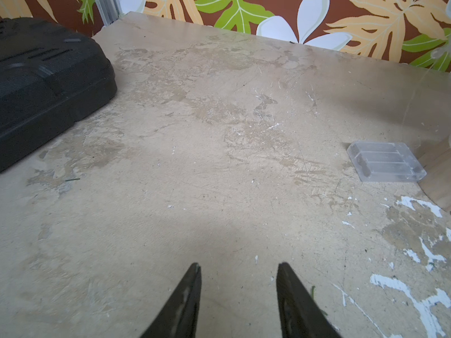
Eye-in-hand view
Question: For a student exercise: find the displacement, in the gripper frame, from the fingertips to the black case near <42, 75>. Roughly is fine. Don't use digits.
Answer: eight inches left, then three inches up, then six inches forward

